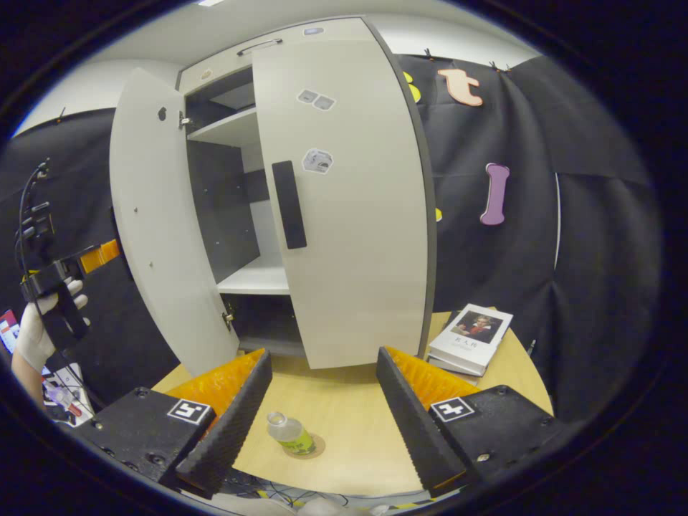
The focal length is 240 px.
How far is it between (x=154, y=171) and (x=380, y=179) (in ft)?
1.381

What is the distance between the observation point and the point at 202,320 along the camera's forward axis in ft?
1.383

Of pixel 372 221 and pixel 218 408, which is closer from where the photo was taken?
pixel 218 408

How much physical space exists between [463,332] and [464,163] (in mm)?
725

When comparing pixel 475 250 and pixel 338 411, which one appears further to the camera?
pixel 475 250

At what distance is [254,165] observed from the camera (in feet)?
1.985

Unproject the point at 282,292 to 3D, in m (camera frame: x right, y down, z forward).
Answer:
(-0.127, 0.081, 0.457)

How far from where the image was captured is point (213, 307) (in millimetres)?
465

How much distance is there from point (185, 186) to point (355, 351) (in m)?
0.558

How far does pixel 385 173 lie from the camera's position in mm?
338

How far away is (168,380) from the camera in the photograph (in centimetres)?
48.2

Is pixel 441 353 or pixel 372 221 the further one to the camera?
pixel 441 353

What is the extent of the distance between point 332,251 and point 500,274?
0.898m

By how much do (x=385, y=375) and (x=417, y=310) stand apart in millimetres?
330

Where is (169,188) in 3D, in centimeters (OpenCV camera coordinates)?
(-34.8, -16.6, 34.7)

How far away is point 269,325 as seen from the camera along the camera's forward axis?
2.095 feet

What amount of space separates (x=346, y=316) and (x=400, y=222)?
0.717ft

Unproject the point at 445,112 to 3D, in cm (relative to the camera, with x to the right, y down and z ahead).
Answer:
(45.9, -70.5, 72.2)

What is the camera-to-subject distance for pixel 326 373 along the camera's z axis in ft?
1.925

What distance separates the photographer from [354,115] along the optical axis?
30.1 centimetres

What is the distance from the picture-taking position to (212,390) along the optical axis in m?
0.080

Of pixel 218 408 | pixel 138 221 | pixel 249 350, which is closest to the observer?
pixel 218 408

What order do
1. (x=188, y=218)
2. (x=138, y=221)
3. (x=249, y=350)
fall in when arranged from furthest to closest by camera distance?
(x=249, y=350)
(x=188, y=218)
(x=138, y=221)
